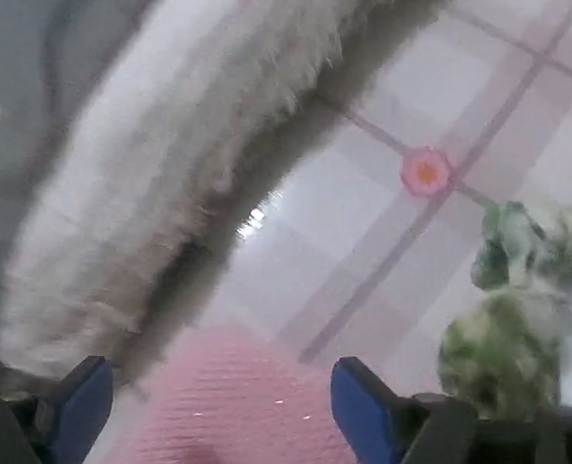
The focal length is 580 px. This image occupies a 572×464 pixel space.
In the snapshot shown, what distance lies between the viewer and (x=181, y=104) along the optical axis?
0.23m

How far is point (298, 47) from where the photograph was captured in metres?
0.24

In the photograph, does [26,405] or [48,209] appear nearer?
[26,405]

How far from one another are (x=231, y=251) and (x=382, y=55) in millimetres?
122

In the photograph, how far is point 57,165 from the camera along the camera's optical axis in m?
0.25

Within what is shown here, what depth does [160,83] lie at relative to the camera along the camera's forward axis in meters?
0.24

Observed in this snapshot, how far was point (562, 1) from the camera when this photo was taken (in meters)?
0.25

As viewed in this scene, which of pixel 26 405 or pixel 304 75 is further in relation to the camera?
pixel 304 75

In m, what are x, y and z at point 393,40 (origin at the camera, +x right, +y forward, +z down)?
(0.056, 0.280, -0.096)

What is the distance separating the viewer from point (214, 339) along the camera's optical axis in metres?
0.25

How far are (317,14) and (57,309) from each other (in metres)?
0.17

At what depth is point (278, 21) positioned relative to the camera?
0.24 meters

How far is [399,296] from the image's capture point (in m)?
0.23

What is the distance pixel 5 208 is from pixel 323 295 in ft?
0.50

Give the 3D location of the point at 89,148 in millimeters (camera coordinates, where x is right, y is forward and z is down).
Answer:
(-85, 242, -37)

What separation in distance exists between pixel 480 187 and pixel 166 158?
130mm

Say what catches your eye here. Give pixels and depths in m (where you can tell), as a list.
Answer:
- green-white knotted cloth [516, 304]
- white towel [211, 85]: 0.234 m
- pink cloth [235, 421]

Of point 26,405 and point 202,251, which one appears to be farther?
point 202,251
